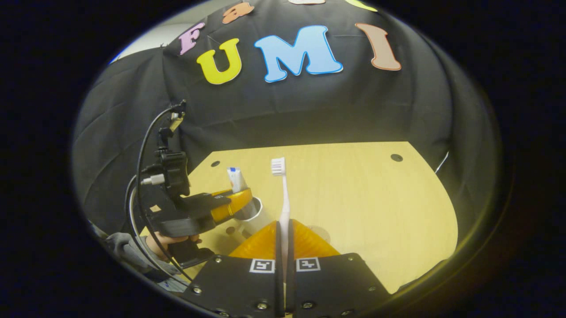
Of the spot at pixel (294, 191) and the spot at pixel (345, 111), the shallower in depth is the spot at pixel (294, 191).
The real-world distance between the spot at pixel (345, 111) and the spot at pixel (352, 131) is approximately 11.4 centimeters.
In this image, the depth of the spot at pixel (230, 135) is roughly 86.4 centimeters.
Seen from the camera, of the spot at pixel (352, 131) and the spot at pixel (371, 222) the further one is the spot at pixel (352, 131).
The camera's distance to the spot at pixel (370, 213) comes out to 30.1 centimeters.
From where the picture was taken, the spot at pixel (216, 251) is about 28.2 centimeters away.
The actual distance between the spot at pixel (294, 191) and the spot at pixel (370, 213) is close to 24.7 centimeters.
